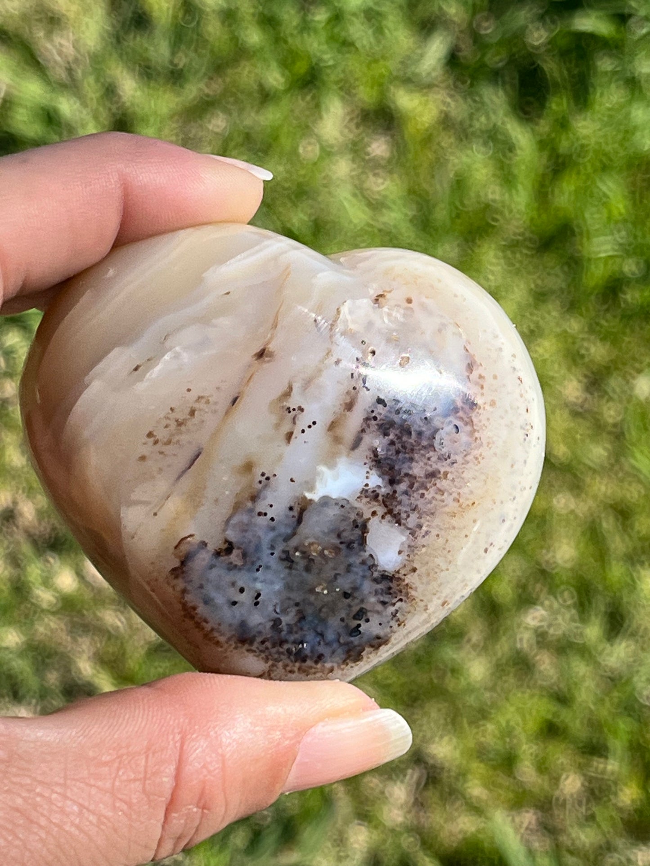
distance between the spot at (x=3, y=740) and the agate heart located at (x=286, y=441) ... 1.9 inches
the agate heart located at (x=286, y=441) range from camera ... 6.5 inches
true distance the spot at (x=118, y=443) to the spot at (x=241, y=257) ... 1.2 inches
